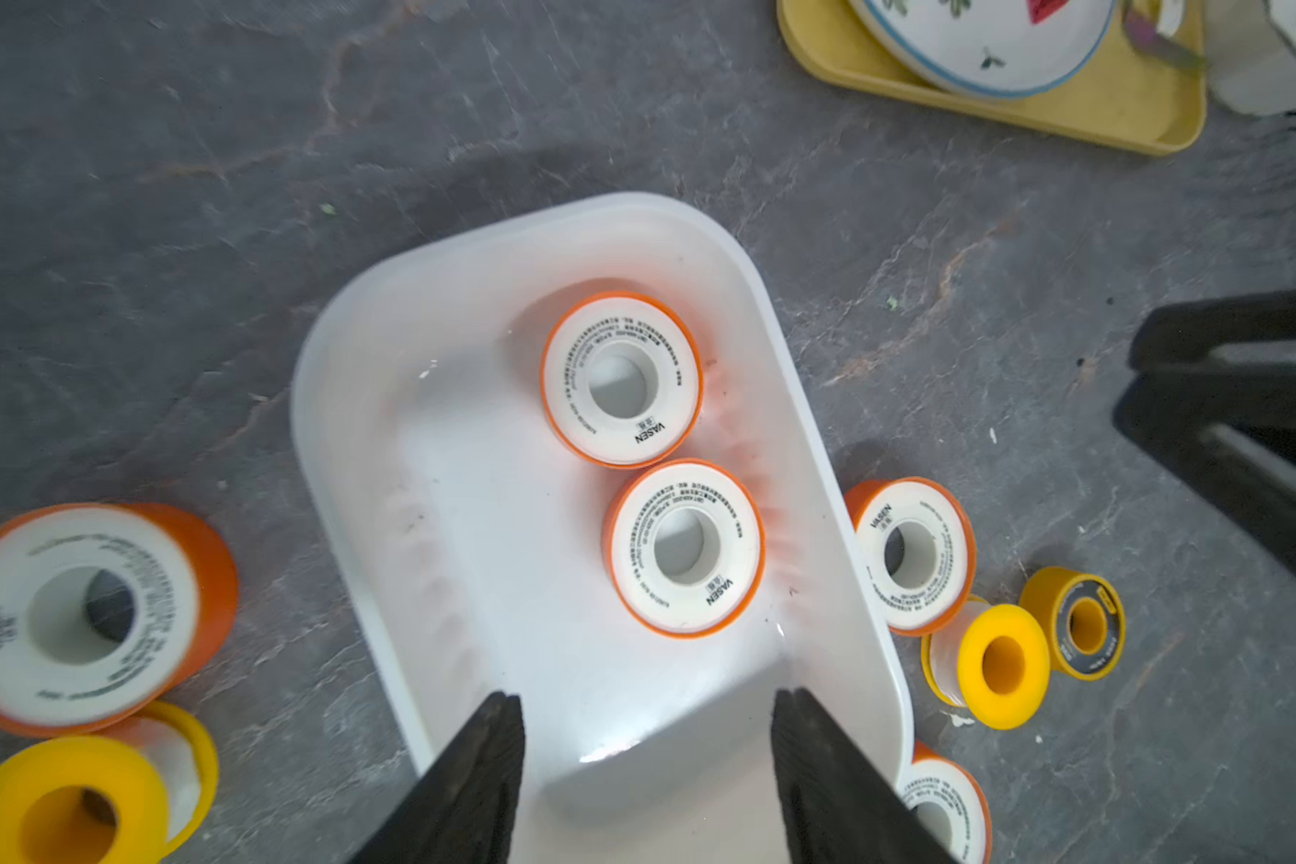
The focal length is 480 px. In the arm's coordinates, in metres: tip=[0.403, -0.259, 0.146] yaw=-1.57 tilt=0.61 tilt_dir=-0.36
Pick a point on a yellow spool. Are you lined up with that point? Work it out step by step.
Yellow spool: pixel (1076, 607)
Going straight down, the gripper lands at: (578, 586)
Error right in the picture ≈ 0.278 m
Error up in the picture ≈ -0.021 m
Picture right, in the arm's axes = (cos(yaw), sin(yaw)) = (cos(-1.57), sin(-1.57)) = (0.001, -1.000)
Picture up, in the arm's axes = (-sin(yaw), cos(yaw)) = (1.000, 0.001)
Move = error right · picture right + error up · picture up = 0.278 · (0.001, -1.000) + (-0.021) · (1.000, 0.001) = (-0.021, -0.278) m
Target = tip + move = (0.403, -0.259) + (-0.021, -0.278) = (0.382, -0.537) m
Distance to move = √((-0.021)² + (-0.278)²) = 0.279 m
Lined up (within 0.02 m)? 0.279 ≥ 0.02, so no
